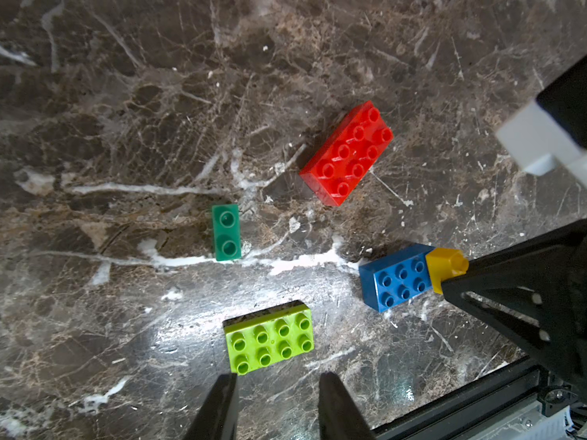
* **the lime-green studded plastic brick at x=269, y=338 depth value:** 18.3 cm.
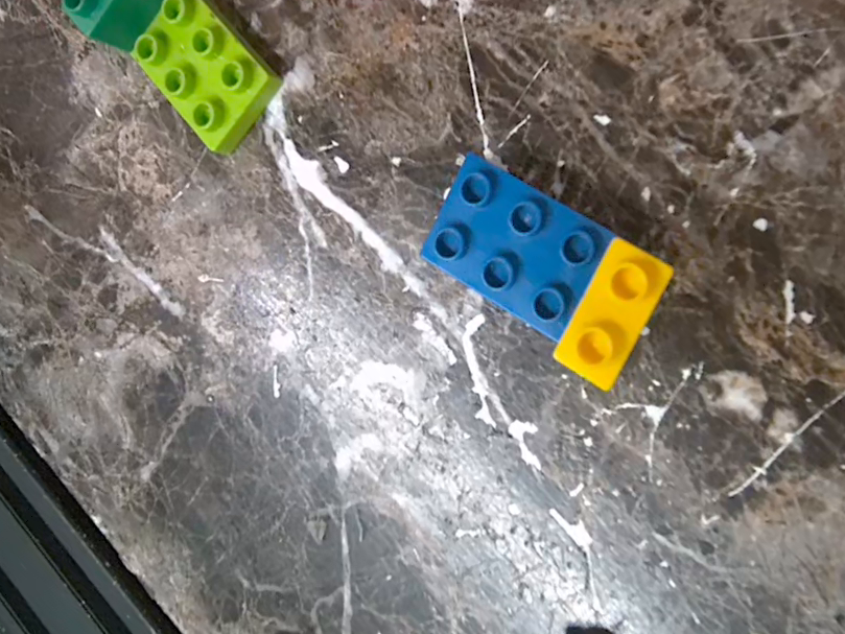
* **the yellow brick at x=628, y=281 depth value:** 16.6 cm.
